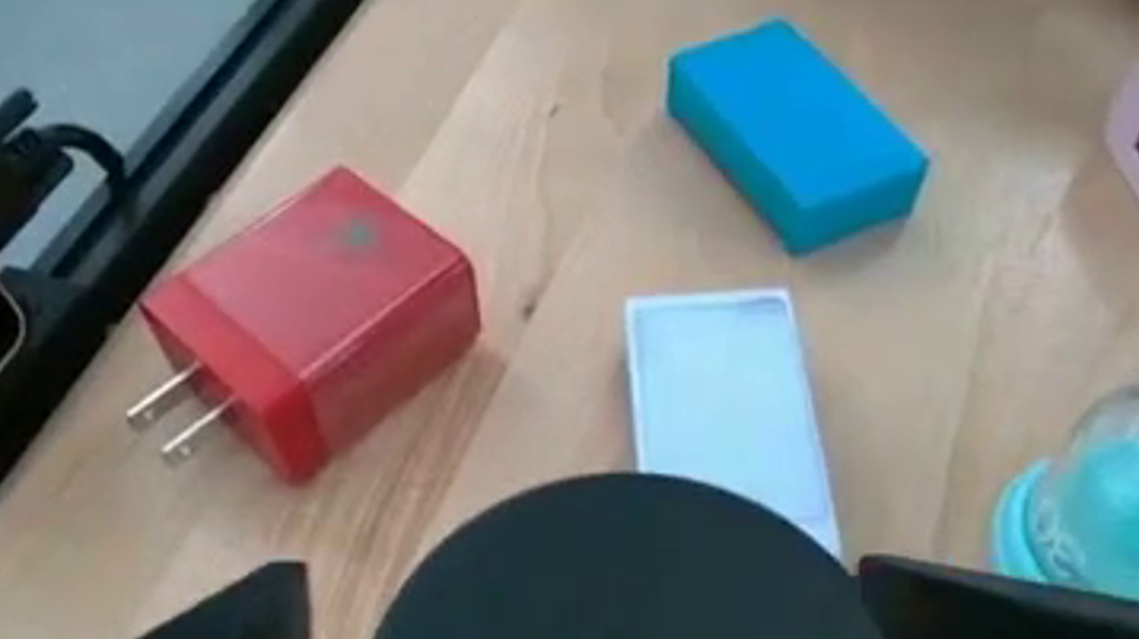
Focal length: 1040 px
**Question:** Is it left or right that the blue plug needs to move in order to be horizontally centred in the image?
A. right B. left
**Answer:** B.

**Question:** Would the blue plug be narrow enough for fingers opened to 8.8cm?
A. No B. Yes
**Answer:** B.

